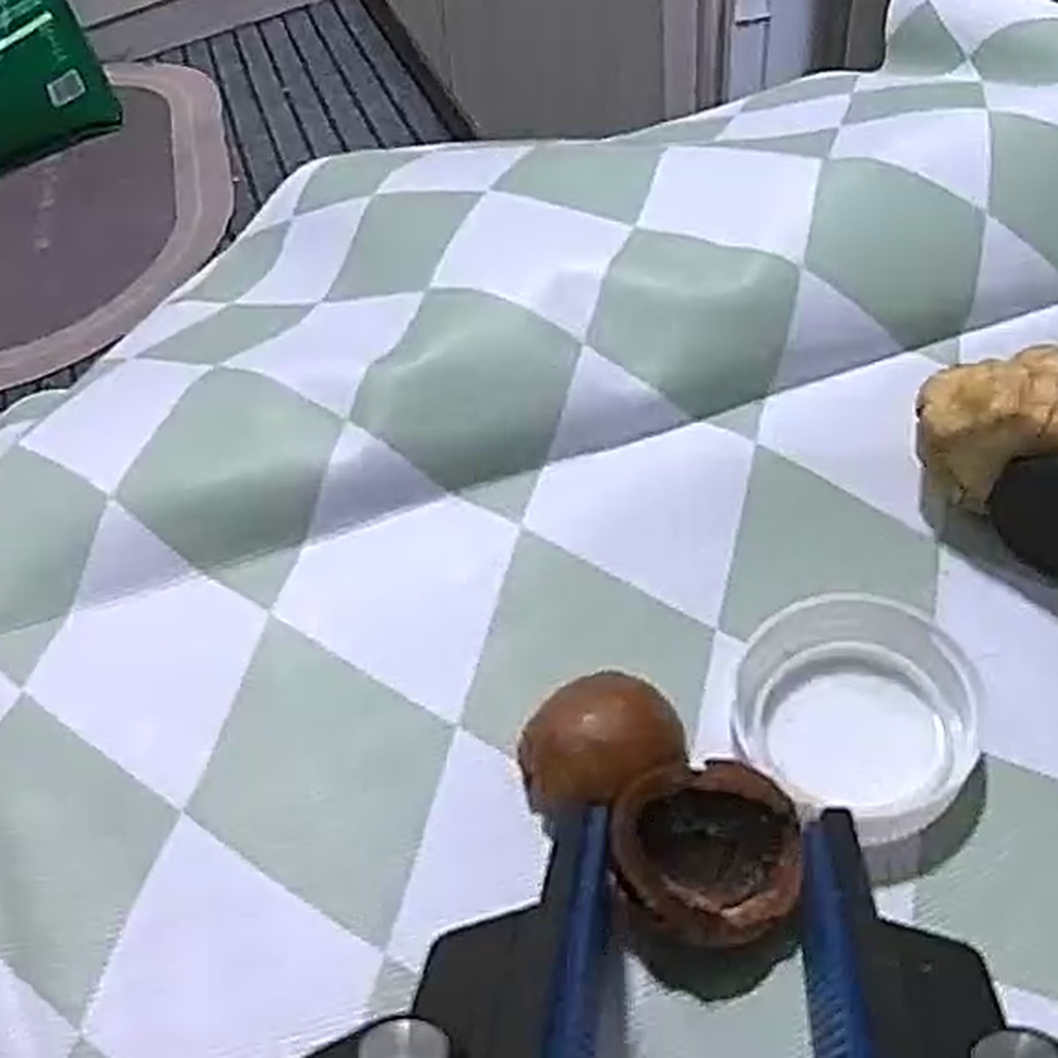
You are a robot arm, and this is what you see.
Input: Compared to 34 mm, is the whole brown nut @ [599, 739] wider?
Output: No.
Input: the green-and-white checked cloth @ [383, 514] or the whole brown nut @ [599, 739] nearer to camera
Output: The whole brown nut.
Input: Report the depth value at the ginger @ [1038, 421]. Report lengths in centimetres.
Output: 14.4 cm.
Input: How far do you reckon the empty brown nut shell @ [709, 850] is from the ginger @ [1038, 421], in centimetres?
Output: 7.0 cm.
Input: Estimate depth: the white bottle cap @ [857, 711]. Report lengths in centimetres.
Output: 13.7 cm.
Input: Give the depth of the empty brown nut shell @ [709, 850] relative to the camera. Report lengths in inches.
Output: 4.8 in.
